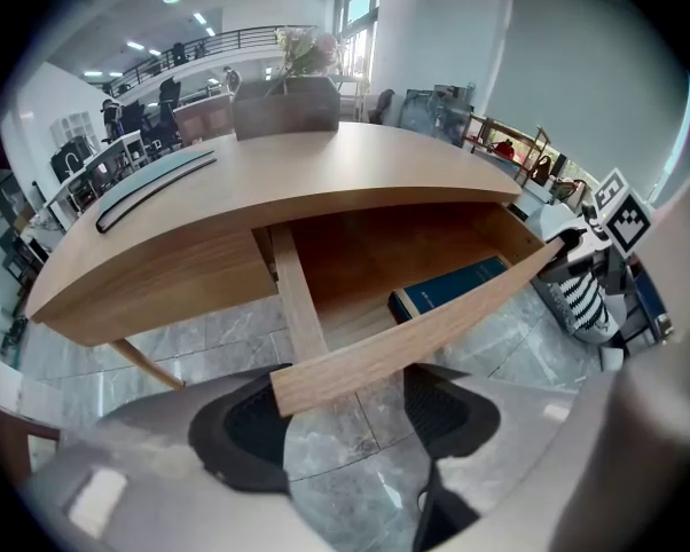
How far away does the point at 451,228 sit from the point where this was shot in millimetres? No need to be exact.
I'd estimate 258 mm.
How far away does the point at 234,150 sit from the point where this was shot in millimetres? No need to be exact.
I'd estimate 183 mm.
How far away does the point at 204,352 sit from the point where this was shot in millimetres? No need to be exact.
I'd estimate 415 mm.
How far away does the point at 313,162 sit from the point where this was shot in millimetres? No need to be exact.
I'd estimate 136 mm.
How far away does the point at 376,389 sit from the point where this was shot in millimetres? No need to be exact.
I'd estimate 397 mm.
How far away does the point at 288,252 sit from the point where this was shot in millimetres? No need to be exact.
I'd estimate 97 mm.
Does the gap between the lens and the point at 238,154 exceed 300 mm? Write 1 for yes and 0 for no.
0
Now find how far the point at 376,389 is from the point at 204,352. Answer in millimetres. No need to be exact.
About 514 mm.
